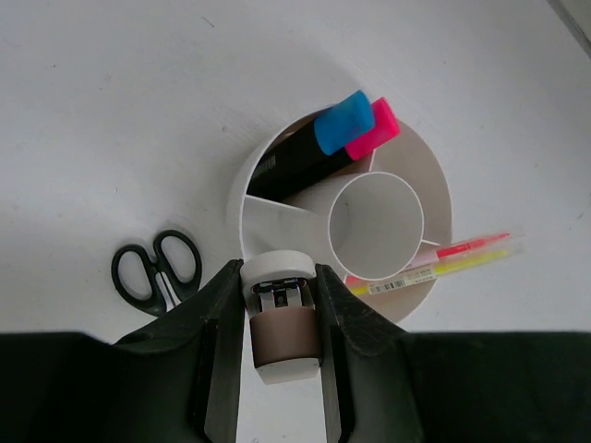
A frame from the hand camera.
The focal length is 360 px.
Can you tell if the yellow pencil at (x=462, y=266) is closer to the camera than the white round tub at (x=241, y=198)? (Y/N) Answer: N
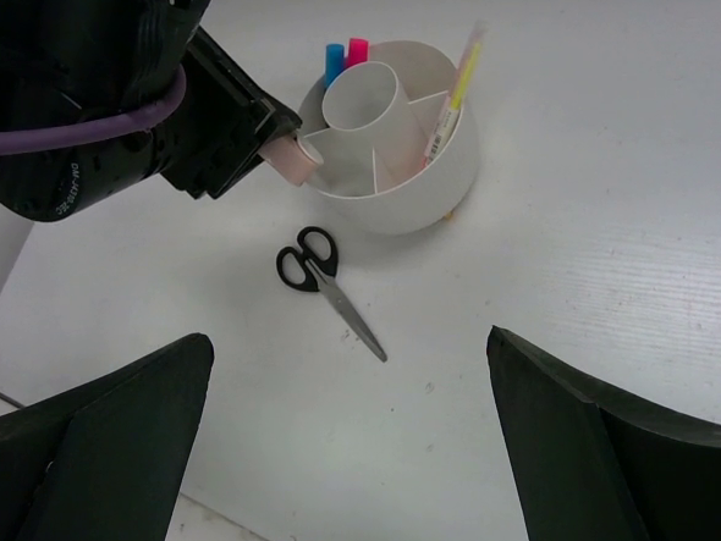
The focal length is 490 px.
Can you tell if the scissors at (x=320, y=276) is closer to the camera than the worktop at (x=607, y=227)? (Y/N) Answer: N
